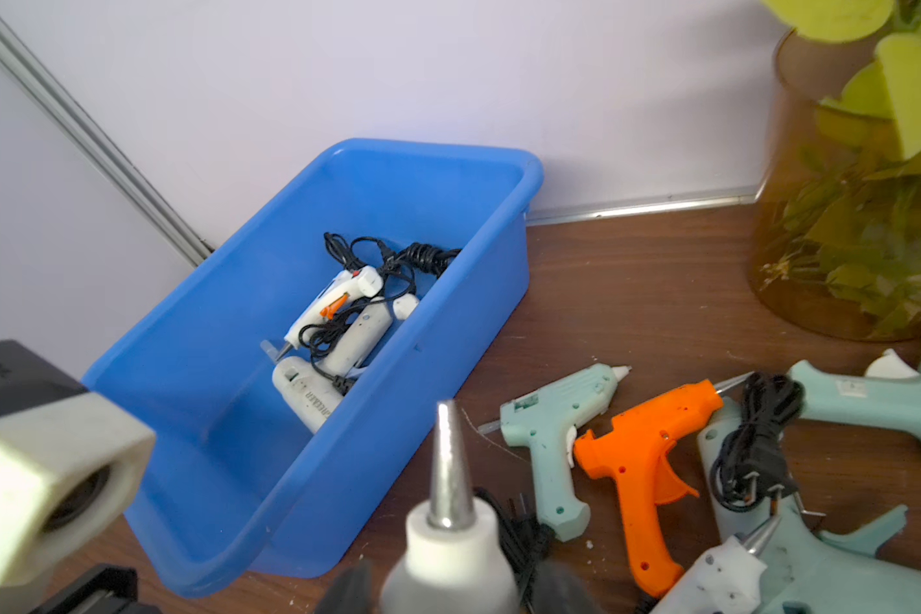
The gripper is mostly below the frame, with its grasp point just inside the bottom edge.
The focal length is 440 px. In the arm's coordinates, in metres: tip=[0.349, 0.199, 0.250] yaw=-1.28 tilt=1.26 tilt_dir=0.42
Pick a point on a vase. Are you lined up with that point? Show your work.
Vase: at (871, 243)
Going straight down, the gripper lands at: (460, 597)
Offset right in the picture ≈ 0.227 m
Offset up in the picture ≈ 0.203 m
Picture right, in the arm's axes = (cos(yaw), sin(yaw)) = (cos(-1.28), sin(-1.28)) = (0.287, -0.958)
Picture up, in the arm's axes = (-sin(yaw), cos(yaw)) = (0.958, 0.287)
Move = offset right * picture right + offset up * picture up = 0.227 * (0.287, -0.958) + 0.203 * (0.958, 0.287) = (0.260, -0.159) m
Target = tip + move = (0.349, 0.199) + (0.260, -0.159) = (0.609, 0.040) m
Distance to move = sqrt(0.260^2 + (-0.159)^2) = 0.305 m
Lined up (within 0.02 m)? 0.305 >= 0.02, so no
